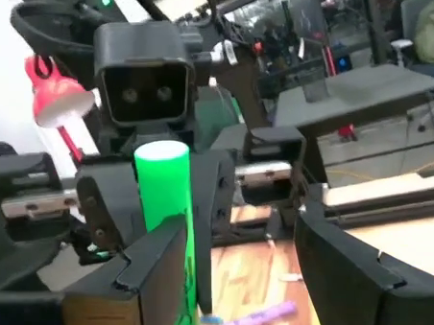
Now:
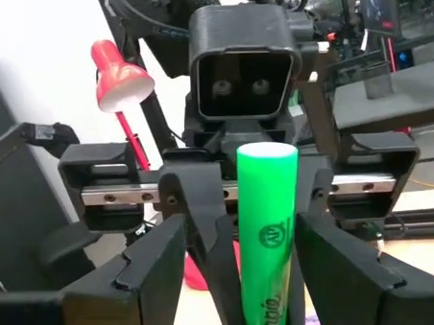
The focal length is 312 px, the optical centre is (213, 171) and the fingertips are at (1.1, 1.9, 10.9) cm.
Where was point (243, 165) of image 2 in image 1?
[140, 163]
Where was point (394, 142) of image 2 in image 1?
[285, 134]
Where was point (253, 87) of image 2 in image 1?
[157, 94]
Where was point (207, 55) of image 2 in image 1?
[110, 67]
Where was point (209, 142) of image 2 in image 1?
[124, 145]
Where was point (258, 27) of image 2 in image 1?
[153, 41]
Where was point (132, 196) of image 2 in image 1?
[55, 202]
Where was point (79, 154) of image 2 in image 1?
out of view
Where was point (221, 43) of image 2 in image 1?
[120, 56]
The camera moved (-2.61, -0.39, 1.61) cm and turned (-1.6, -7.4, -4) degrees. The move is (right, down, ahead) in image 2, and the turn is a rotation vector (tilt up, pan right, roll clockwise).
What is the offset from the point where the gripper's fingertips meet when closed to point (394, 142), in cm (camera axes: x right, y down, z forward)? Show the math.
Match in image 1: (285, 134)
Lens distortion: small
With the camera's turn undone = (285, 134) rotated by (1.6, 7.4, 4) degrees = (332, 130)
Disparity in x = 332 − 394 = -62 px
Pixels from centre = 332 − 213 = 119 px
Depth = (focal length × move right − pixels from centre × move ahead) ÷ disparity = (312 × (-2.61) − 119 × 1.61) ÷ (-62) = (-814.32 − 191.59) ÷ (-62) = -1005.91 ÷ (-62) = 16.2 cm
Right of the camera = (x − centre x) × depth ÷ focal length = (394 − 213) × 16.2 ÷ 312 = 9.4 cm
Down from the camera = (y − centre y) × depth ÷ focal length = (142 − 171) × 16.2 ÷ 312 = -1.5 cm
Offset = (right, down, depth) − fingertips = (9.4, -1.5, 16.2) − (1.1, 1.9, 10.9) = (8.3, -3.4, 5.3) cm
Between the fingers? no
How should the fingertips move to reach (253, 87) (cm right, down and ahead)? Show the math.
Match in image 1: (157, 94)
Lens distortion: small
With the camera's turn undone = (157, 94) rotated by (1.6, 7.4, 4) degrees = (203, 83)
Disparity in x = 203 − 253 = -50 px
Pixels from centre = 203 − 213 = -10 px
Depth = (focal length × move right − pixels from centre × move ahead) ÷ disparity = (312 × (-2.61) − (-10) × 1.61) ÷ (-50) = (-814.32 − (-16.1)) ÷ (-50) = -798.22 ÷ (-50) = 16.0 cm
Right of the camera = (x − centre x) × depth ÷ focal length = (253 − 213) × 16.0 ÷ 312 = 2.1 cm
Down from the camera = (y − centre y) × depth ÷ focal length = (87 − 171) × 16.0 ÷ 312 = -4.3 cm
Offset = (right, down, depth) − fingertips = (2.1, -4.3, 16.0) − (1.1, 1.9, 10.9) = (1.0, -6.2, 5.1) cm
Between the fingers? no
